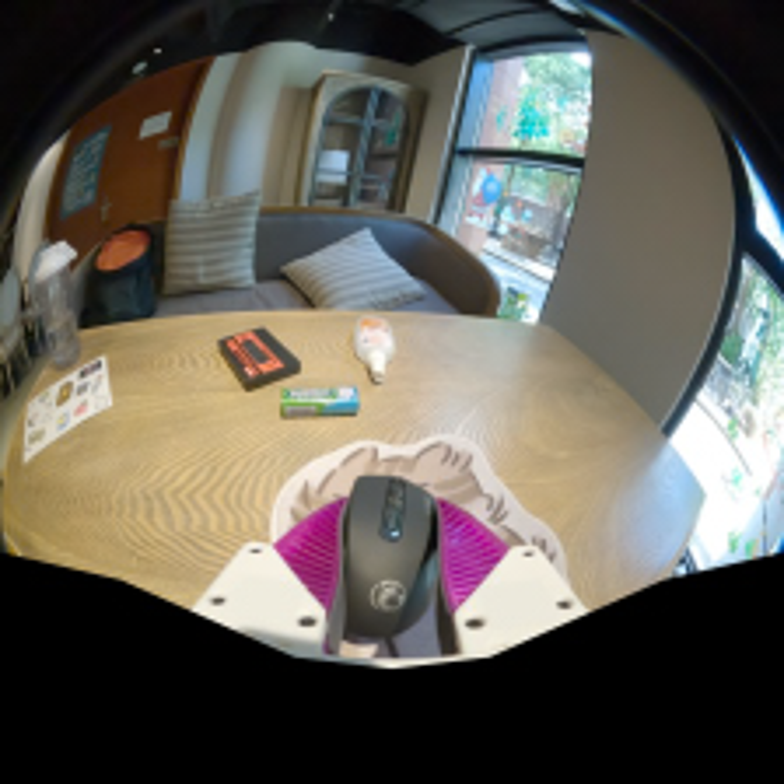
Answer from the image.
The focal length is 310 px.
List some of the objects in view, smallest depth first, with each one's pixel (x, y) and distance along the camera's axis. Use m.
1. green blue box: [292, 400], 0.321 m
2. black red cassette tape: [257, 358], 0.370 m
3. white glue bottle: [372, 337], 0.451 m
4. striped pillow: [208, 246], 0.957 m
5. striped pillow: [351, 274], 1.116 m
6. gray sofa: [453, 278], 1.281 m

